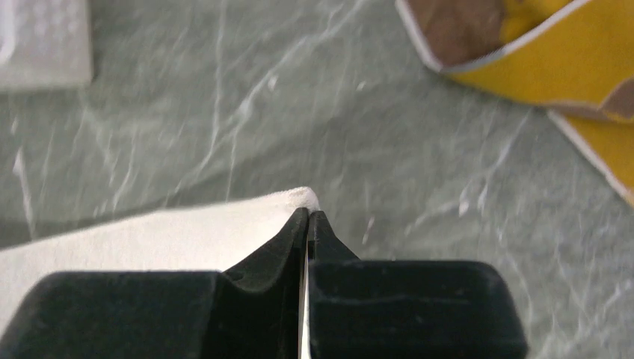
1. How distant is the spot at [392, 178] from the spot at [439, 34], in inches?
~4.8 in
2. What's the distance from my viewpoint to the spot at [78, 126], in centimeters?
~30.4 cm
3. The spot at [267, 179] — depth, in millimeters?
~286 mm
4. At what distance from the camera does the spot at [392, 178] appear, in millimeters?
~275 mm
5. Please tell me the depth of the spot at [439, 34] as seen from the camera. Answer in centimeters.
~26.1 cm
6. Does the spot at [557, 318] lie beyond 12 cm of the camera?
Yes
